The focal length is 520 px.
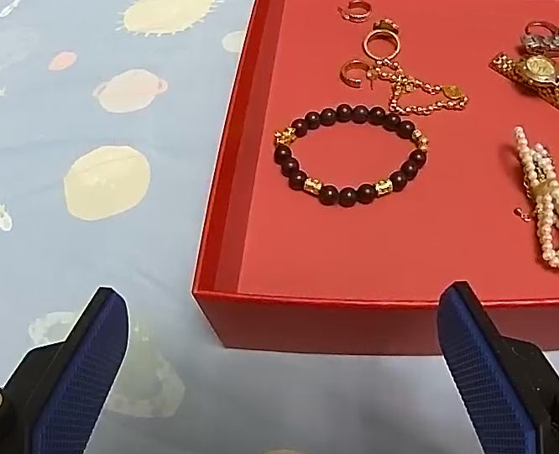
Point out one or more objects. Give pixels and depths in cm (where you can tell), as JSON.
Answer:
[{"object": "dark bead bracelet", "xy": [350, 154]}, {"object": "gold watch", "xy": [534, 75], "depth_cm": 23.7}, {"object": "pearl bracelet", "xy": [552, 206]}, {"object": "gold chain", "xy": [425, 95]}, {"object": "red open box", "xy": [506, 320]}]

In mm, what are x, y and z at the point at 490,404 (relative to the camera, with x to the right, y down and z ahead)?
(37, 32, 83)

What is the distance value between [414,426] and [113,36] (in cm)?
28.2

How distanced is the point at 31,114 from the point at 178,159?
106 mm

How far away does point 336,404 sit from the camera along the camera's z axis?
17.9 cm

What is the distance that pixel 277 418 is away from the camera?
0.179m

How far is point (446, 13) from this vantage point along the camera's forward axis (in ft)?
0.955

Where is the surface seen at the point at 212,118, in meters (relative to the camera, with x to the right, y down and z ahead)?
(-0.034, -0.055, 0.260)

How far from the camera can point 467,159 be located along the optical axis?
0.231 meters

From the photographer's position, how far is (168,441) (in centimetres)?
17.7

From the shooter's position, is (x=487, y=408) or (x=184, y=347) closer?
(x=487, y=408)

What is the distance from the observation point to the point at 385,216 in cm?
21.9

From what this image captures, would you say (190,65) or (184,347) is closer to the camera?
(184,347)

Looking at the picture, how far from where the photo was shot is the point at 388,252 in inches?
8.25

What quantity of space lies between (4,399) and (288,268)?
14.6 cm

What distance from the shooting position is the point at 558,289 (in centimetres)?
19.1

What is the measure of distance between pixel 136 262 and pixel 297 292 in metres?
0.070

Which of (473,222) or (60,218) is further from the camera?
(60,218)
